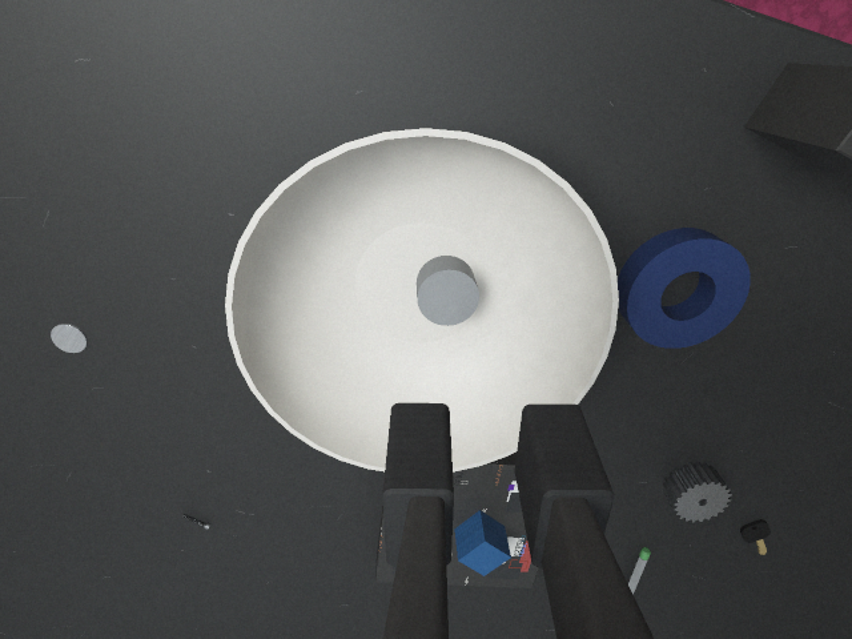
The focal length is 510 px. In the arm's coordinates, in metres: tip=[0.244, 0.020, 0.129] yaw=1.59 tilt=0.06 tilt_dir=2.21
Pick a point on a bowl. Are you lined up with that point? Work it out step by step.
Bowl: at (362, 318)
Going straight down, the gripper lands at: (430, 175)
Offset right in the picture ≈ -0.040 m
Offset up in the picture ≈ -0.089 m
Picture right, in the arm's axes = (cos(yaw), sin(yaw)) = (cos(1.59), sin(1.59)) = (-0.019, 1.000)
Picture up, in the arm's axes = (-sin(yaw), cos(yaw)) = (-1.000, -0.019)
Move = offset right * picture right + offset up * picture up = -0.040 * (-0.019, 1.000) + (-0.089) * (-1.000, -0.019) = (0.090, -0.038) m
Target = tip + move = (0.244, 0.020) + (0.090, -0.038) = (0.334, -0.018) m
Length of the move = sqrt(0.090^2 + (-0.038)^2) = 0.098 m
Lined up (within 0.02 m)? 0.098 >= 0.02, so no
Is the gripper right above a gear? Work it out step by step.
Gear: at (696, 491)
Going straight down, the gripper lands at: (430, 175)
Offset right in the picture ≈ 0.199 m
Offset up in the picture ≈ -0.230 m
Picture right, in the arm's axes = (cos(yaw), sin(yaw)) = (cos(1.59), sin(1.59)) = (-0.019, 1.000)
Picture up, in the arm's axes = (-sin(yaw), cos(yaw)) = (-1.000, -0.019)
Move = offset right * picture right + offset up * picture up = 0.199 * (-0.019, 1.000) + (-0.230) * (-1.000, -0.019) = (0.226, 0.203) m
Target = tip + move = (0.244, 0.020) + (0.226, 0.203) = (0.470, 0.223) m
Length of the move = sqrt(0.226^2 + 0.203^2) = 0.304 m
Lined up (within 0.02 m)? 0.304 >= 0.02, so no
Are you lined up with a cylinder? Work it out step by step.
Cylinder: at (446, 290)
Going straight down, the gripper lands at: (430, 175)
Offset right in the picture ≈ 0.010 m
Offset up in the picture ≈ -0.061 m
Picture right, in the arm's axes = (cos(yaw), sin(yaw)) = (cos(1.59), sin(1.59)) = (-0.019, 1.000)
Picture up, in the arm's axes = (-sin(yaw), cos(yaw)) = (-1.000, -0.019)
Move = offset right * picture right + offset up * picture up = 0.010 * (-0.019, 1.000) + (-0.061) * (-1.000, -0.019) = (0.061, 0.011) m
Target = tip + move = (0.244, 0.020) + (0.061, 0.011) = (0.305, 0.031) m
Length of the move = sqrt(0.061^2 + 0.011^2) = 0.062 m
Lined up (within 0.02 m)? 0.062 >= 0.02, so no
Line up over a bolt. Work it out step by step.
Bolt: at (196, 521)
Going straight down, the gripper lands at: (430, 175)
Offset right in the picture ≈ -0.178 m
Offset up in the picture ≈ -0.266 m
Picture right, in the arm's axes = (cos(yaw), sin(yaw)) = (cos(1.59), sin(1.59)) = (-0.019, 1.000)
Picture up, in the arm's axes = (-sin(yaw), cos(yaw)) = (-1.000, -0.019)
Move = offset right * picture right + offset up * picture up = -0.178 * (-0.019, 1.000) + (-0.266) * (-1.000, -0.019) = (0.269, -0.173) m
Target = tip + move = (0.244, 0.020) + (0.269, -0.173) = (0.513, -0.153) m
Length of the move = sqrt(0.269^2 + (-0.173)^2) = 0.320 m
Lined up before moving (within 0.02 m)? 0.320 >= 0.02, so no
